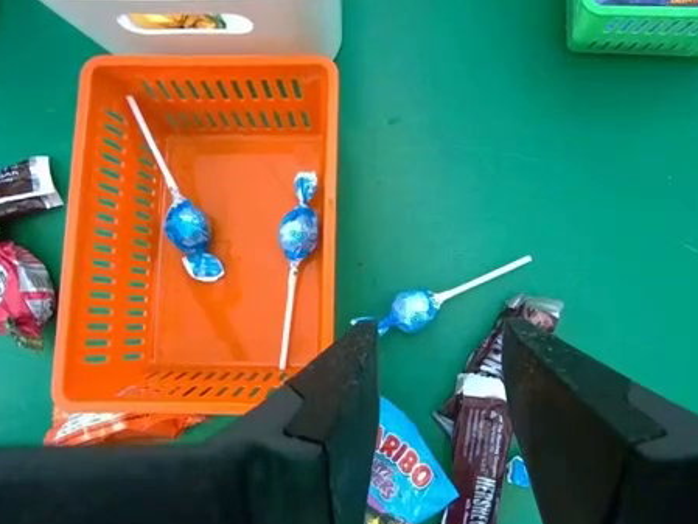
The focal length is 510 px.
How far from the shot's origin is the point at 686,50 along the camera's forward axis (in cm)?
25.5

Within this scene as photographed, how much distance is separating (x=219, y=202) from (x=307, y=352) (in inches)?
3.59

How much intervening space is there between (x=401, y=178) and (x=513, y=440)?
0.145m

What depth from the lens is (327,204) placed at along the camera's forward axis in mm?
213

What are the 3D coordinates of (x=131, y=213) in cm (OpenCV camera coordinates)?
(-10.5, -2.3, 25.3)

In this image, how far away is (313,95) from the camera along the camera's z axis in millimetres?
240

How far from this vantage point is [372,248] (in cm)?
26.6

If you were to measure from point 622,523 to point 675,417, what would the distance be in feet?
0.049

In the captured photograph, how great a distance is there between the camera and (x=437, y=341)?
0.256 metres

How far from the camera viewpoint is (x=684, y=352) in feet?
0.803

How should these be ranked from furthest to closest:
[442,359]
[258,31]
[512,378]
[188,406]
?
[442,359] > [258,31] > [188,406] > [512,378]

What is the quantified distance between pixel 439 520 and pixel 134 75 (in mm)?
251

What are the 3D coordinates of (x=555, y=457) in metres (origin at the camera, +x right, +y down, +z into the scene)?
(0.033, 0.031, 0.078)

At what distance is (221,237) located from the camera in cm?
27.0

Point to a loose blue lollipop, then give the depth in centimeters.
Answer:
[415,311], 24.2 centimeters

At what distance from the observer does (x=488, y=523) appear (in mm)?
232

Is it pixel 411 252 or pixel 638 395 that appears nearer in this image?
pixel 638 395

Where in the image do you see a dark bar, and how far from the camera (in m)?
[478,431], 0.229 m

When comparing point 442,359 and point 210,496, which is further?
point 442,359

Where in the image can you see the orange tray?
[112,221]
